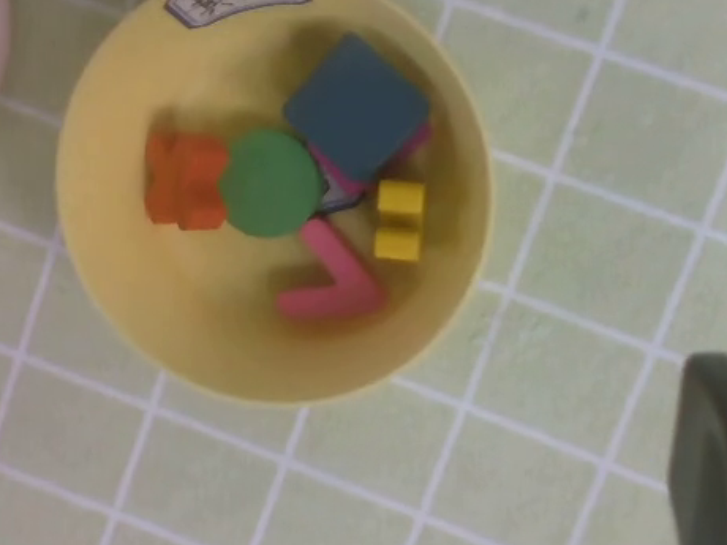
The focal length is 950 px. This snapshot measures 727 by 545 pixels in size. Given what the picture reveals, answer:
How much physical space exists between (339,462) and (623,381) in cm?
9.7

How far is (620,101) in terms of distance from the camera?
0.296 metres

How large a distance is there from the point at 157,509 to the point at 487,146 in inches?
6.89

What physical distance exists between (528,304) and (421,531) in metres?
0.085

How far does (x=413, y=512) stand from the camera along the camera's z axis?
1.056ft

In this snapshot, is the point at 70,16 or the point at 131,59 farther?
the point at 70,16

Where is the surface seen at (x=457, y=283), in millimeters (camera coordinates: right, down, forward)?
(26, 3, 268)

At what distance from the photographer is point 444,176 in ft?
0.957

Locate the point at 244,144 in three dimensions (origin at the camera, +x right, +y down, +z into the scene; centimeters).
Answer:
(-3.7, -4.0, 29.7)

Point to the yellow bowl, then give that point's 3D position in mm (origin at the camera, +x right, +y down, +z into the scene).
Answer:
(122,310), at (-70, 11, 280)

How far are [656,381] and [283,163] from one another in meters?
0.137

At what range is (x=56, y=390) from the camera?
0.334 meters

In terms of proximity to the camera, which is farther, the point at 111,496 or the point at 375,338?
the point at 111,496

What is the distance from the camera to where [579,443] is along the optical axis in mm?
311

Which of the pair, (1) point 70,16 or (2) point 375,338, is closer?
(2) point 375,338

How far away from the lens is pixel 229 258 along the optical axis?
1.032ft

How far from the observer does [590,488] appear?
1.025 feet

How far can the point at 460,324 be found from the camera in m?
0.311
